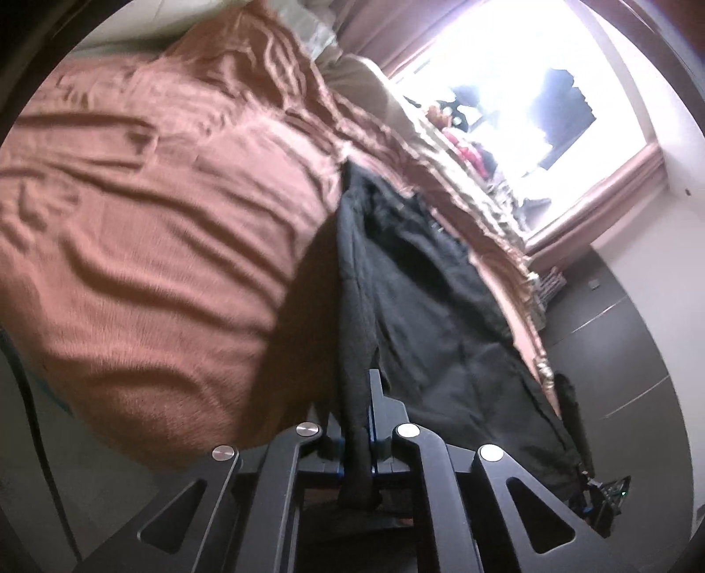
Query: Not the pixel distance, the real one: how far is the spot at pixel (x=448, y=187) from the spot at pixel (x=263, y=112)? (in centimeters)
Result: Estimated: 67.4 centimeters.
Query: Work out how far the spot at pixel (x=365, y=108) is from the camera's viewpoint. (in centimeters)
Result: It's about 83.8 centimeters away.
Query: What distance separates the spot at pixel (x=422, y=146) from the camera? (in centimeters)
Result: Roughly 100.8 centimeters from the viewpoint.
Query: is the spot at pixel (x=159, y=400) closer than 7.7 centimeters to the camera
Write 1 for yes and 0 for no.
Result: 0
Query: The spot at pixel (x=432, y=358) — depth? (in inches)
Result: Roughly 11.3 inches from the viewpoint.
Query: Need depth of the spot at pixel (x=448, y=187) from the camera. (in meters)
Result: Estimated at 0.862 meters.
